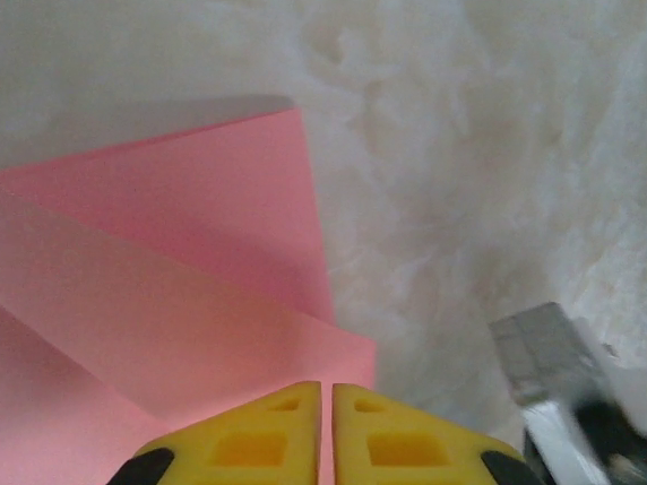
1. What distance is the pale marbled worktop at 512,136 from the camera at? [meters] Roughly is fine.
0.20
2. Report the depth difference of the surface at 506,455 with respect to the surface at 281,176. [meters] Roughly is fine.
-0.06
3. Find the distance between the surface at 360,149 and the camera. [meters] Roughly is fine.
0.14
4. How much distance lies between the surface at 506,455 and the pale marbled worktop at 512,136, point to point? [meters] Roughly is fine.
0.16
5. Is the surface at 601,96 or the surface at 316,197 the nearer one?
surface at 316,197
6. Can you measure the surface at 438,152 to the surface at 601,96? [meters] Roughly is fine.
0.16
